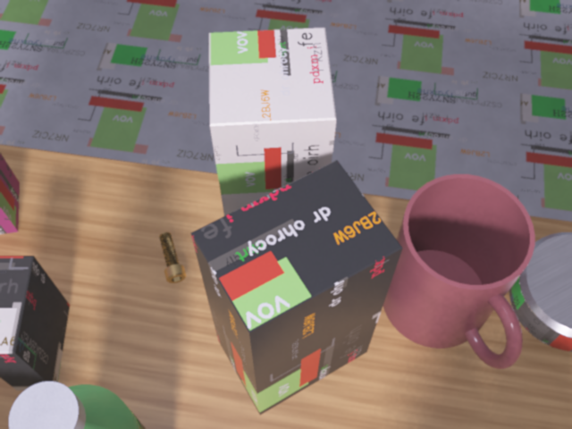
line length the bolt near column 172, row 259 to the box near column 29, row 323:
4.8 inches
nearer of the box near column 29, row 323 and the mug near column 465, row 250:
the box
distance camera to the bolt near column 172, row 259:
20.8 inches
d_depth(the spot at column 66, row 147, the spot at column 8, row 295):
41.1 inches
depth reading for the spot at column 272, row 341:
14.3 inches
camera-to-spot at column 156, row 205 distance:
22.3 inches
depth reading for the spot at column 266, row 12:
65.8 inches
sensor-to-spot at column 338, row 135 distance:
58.9 inches
